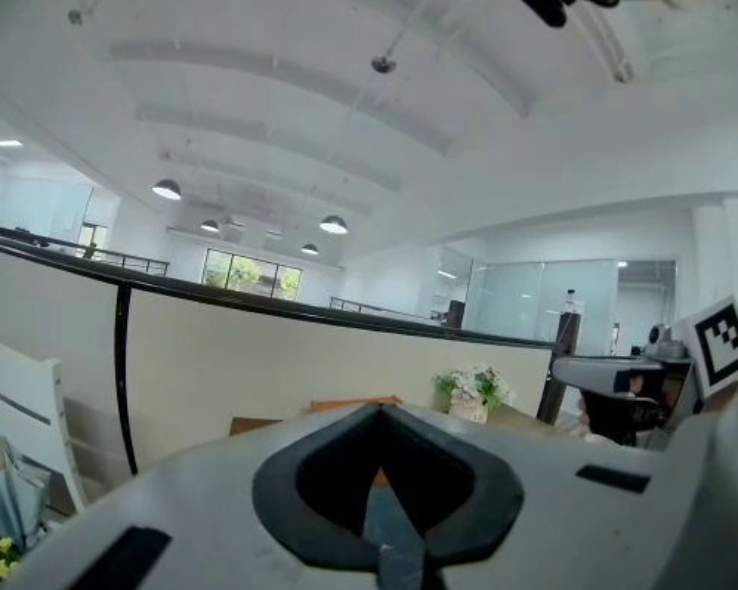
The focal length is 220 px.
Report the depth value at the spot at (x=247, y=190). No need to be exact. Around 453 centimeters
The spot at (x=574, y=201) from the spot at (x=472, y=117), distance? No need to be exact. Around 183 centimeters
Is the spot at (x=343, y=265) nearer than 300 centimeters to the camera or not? No
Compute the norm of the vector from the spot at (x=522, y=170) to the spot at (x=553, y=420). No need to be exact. Around 245 centimeters
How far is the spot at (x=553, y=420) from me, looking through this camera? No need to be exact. Around 135 centimeters
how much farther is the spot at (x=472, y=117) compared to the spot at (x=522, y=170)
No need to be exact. Around 40 centimeters
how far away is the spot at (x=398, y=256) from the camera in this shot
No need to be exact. Around 417 centimeters
